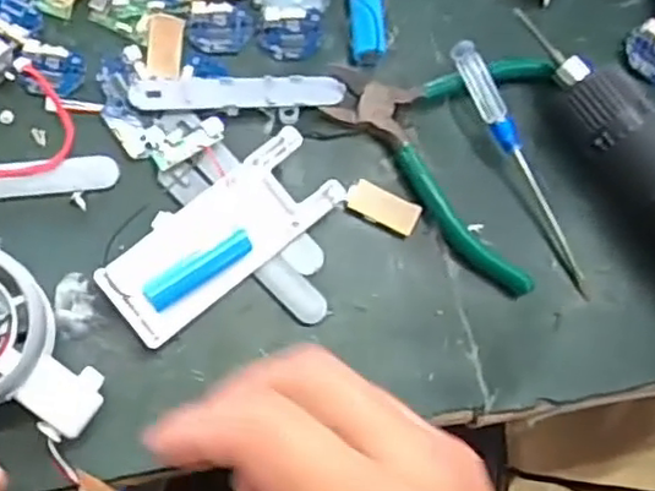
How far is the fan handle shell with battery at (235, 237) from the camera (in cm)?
32.7
